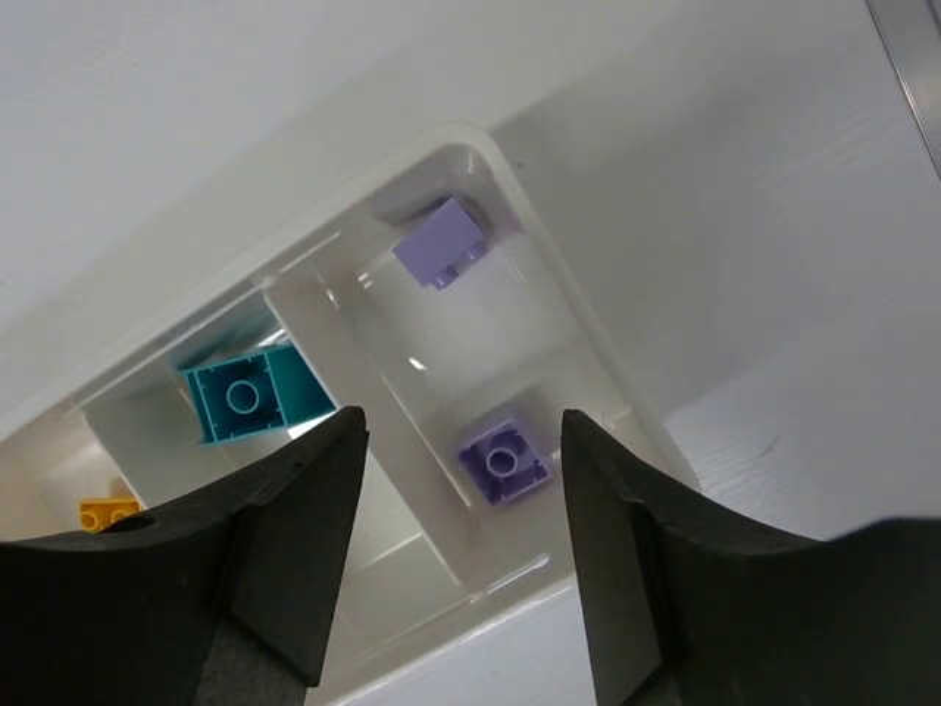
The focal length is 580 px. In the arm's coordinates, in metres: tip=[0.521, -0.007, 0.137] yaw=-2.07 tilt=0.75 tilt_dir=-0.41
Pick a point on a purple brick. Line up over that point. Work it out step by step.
Purple brick: pixel (446, 243)
Going straight down, the gripper lands at: (492, 358)
Offset right in the image: about -0.016 m
Offset up in the image: about 0.050 m
Image right, in the arm's axes = (cos(yaw), sin(yaw)) = (cos(-2.07), sin(-2.07)) = (-0.479, -0.878)
Image up, in the arm's axes = (-sin(yaw), cos(yaw)) = (0.878, -0.479)
Move = offset right * image right + offset up * image up = -0.016 * (-0.479, -0.878) + 0.050 * (0.878, -0.479) = (0.052, -0.010) m
Target = tip + move = (0.521, -0.007) + (0.052, -0.010) = (0.573, -0.017) m
Distance to move = sqrt(0.052^2 + (-0.010)^2) = 0.053 m
Already lined up (within 0.02 m)? 0.053 >= 0.02, so no
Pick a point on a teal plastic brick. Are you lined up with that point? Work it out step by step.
Teal plastic brick: pixel (262, 390)
Going straight down, the gripper lands at: (492, 358)
Offset right in the image: about -0.088 m
Offset up in the image: about -0.007 m
Image right, in the arm's axes = (cos(yaw), sin(yaw)) = (cos(-2.07), sin(-2.07)) = (-0.479, -0.878)
Image up, in the arm's axes = (-sin(yaw), cos(yaw)) = (0.878, -0.479)
Move = offset right * image right + offset up * image up = -0.088 * (-0.479, -0.878) + (-0.007) * (0.878, -0.479) = (0.036, 0.081) m
Target = tip + move = (0.521, -0.007) + (0.036, 0.081) = (0.557, 0.074) m
Distance to move = sqrt(0.036^2 + 0.081^2) = 0.089 m
Lined up (within 0.02 m)? 0.089 >= 0.02, so no
